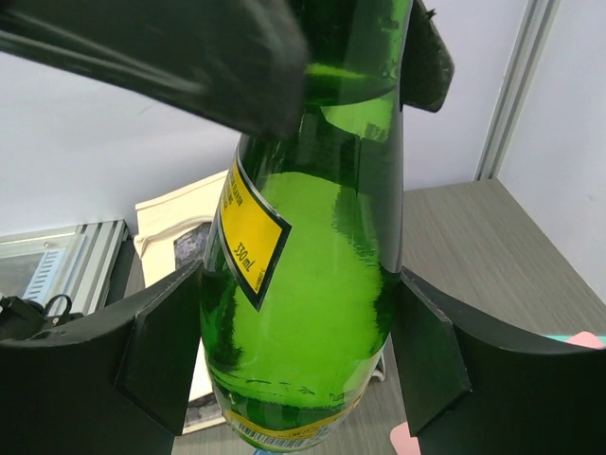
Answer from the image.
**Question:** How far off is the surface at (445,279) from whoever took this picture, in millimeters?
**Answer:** The surface at (445,279) sits about 564 mm away.

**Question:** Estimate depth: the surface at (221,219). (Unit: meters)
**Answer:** Around 0.104 m.

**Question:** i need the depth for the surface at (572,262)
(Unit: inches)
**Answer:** I'd say 22.2 in.

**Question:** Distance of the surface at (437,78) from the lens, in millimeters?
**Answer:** Somewhere near 97 mm.

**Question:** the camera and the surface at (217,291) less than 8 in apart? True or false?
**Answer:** true

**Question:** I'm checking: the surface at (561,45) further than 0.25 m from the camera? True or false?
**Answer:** true

